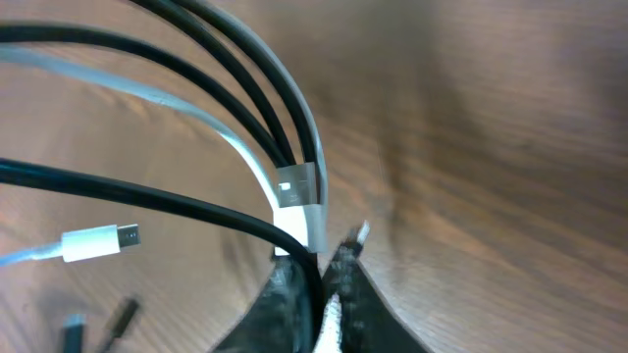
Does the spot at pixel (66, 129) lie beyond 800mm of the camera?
no
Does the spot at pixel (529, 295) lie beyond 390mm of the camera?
no
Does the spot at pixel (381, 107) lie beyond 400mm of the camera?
no
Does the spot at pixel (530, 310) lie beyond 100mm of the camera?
yes
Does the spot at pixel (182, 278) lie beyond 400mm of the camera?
no
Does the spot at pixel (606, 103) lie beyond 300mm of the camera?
no
